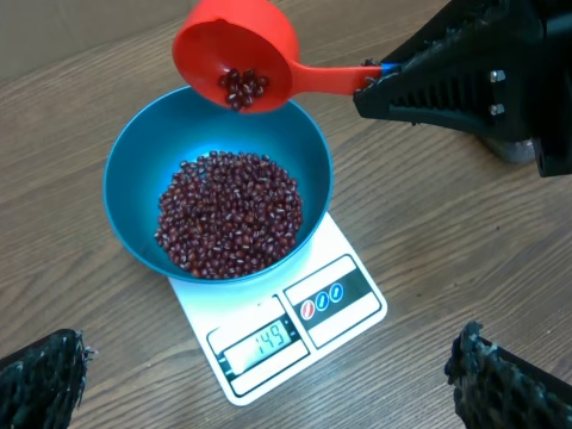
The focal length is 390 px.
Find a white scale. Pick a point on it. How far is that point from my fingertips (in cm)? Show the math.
Where the fingertips would meet: at (269, 352), depth: about 9.5 cm
White scale: at (284, 316), depth: about 32.2 cm
Ahead = object depth - fingertip depth = 32.2 - 9.5 = 22.7 cm
Right of the fingertips: about 1.0 cm
Down from the fingertips: about 5.0 cm
Distance = sqrt(ahead^2 + right^2 + down^2) = sqrt(22.7^2 + 1.0^2 + 5.0^2) = 23.3 cm
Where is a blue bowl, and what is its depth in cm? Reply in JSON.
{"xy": [182, 126], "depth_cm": 33.6}
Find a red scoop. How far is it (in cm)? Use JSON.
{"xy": [236, 35], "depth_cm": 17.9}
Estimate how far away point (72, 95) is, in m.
0.445
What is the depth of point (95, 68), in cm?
46.1
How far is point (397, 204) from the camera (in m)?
0.385
